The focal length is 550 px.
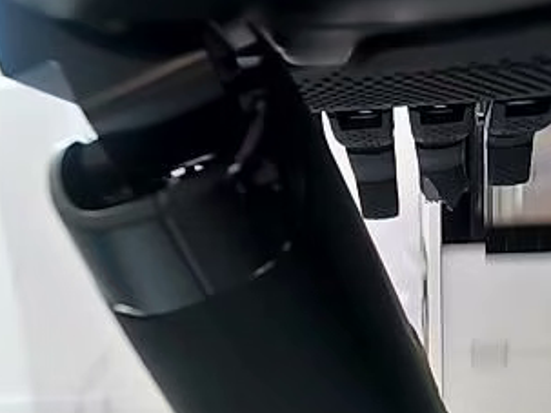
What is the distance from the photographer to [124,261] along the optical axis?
2.43 inches

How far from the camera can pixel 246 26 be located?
2.26 inches

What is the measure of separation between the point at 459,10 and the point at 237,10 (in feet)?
0.070

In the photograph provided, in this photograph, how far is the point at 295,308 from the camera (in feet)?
0.206

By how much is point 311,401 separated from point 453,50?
0.145ft

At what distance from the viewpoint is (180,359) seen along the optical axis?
6.5cm

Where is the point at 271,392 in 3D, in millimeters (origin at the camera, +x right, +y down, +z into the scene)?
(0, 22, 65)

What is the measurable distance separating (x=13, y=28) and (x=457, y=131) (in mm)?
113

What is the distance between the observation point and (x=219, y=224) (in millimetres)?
60

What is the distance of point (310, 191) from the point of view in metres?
0.064

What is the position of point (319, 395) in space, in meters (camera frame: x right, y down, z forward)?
(0.005, 0.023, 0.066)

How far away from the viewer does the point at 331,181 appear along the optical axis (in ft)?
0.219

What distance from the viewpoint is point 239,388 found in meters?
0.065

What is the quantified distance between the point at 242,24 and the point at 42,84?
2.2cm

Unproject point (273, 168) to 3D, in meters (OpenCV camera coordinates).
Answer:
(0.000, -0.004, 0.062)

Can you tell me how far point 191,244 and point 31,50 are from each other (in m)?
0.024

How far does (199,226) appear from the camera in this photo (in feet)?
0.196
